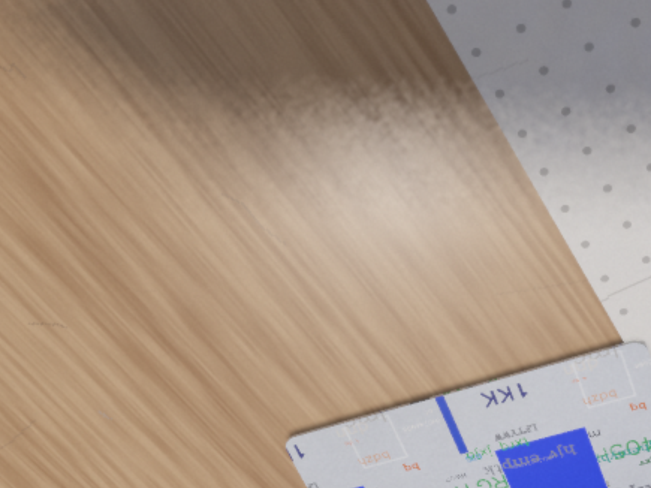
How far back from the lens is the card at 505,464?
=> 217 mm
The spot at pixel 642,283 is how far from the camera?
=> 191 mm
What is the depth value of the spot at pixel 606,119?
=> 174 mm
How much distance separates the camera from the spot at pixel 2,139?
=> 194 mm
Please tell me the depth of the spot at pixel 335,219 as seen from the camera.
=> 194 mm
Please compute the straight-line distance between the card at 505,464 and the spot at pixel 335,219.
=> 73 mm
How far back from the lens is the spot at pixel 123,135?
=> 190 mm
